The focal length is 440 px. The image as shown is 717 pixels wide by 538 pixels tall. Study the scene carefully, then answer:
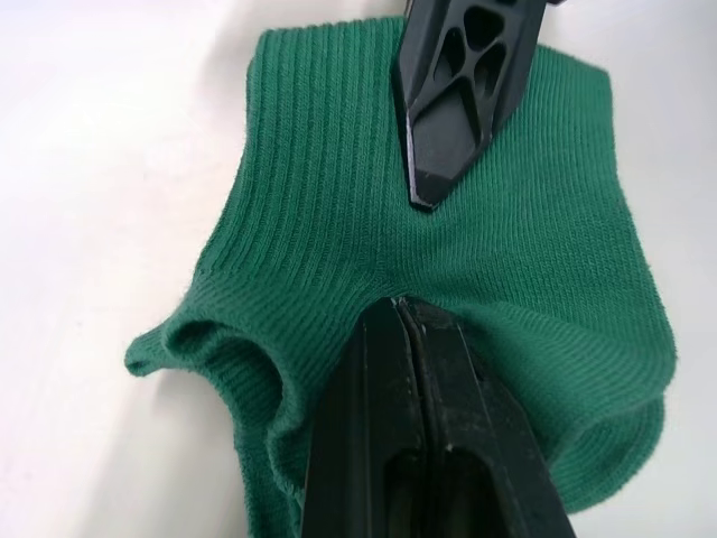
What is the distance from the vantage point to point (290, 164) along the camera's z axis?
9.5cm

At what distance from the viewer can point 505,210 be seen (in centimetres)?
10.3

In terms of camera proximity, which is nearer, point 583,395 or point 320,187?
point 583,395

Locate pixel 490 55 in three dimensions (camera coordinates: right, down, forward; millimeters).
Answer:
(30, -49, 99)

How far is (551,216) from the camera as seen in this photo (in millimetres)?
103

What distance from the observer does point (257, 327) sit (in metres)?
0.073

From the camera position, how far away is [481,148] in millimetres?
100

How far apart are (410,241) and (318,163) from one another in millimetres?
27

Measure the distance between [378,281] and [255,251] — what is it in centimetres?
2.7

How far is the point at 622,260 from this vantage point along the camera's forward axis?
0.096 m

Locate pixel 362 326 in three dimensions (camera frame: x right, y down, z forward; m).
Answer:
(0.001, 0.009, 0.073)

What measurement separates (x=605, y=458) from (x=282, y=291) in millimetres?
67

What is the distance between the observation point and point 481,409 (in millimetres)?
61

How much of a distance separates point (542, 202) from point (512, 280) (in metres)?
0.023

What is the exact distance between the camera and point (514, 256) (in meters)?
0.098

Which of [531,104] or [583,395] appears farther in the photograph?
[531,104]

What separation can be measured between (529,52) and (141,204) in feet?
0.359

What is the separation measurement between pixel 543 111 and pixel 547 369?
7.1 cm

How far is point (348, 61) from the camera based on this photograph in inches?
3.95

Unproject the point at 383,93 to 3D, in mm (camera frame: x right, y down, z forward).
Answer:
(6, -41, 102)
